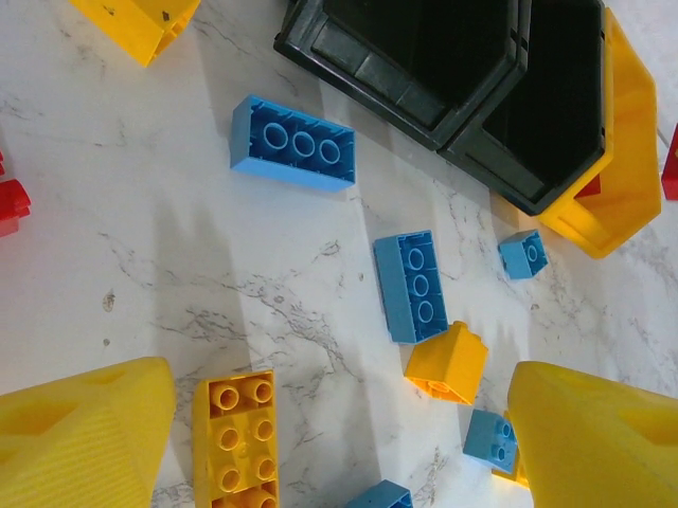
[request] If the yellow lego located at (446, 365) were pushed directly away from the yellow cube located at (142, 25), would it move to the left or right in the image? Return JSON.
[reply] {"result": "right"}
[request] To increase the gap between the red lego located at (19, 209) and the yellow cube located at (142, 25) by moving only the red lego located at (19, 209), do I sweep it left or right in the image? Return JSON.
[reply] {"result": "left"}
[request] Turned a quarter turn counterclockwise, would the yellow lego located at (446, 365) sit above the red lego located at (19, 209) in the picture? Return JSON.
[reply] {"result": "yes"}
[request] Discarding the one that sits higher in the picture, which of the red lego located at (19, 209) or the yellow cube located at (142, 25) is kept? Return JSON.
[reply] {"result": "the red lego"}
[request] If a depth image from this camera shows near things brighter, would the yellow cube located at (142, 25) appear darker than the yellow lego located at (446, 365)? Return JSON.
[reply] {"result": "no"}
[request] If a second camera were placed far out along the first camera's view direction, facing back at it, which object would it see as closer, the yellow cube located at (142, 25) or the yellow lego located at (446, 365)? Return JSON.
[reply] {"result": "the yellow lego"}
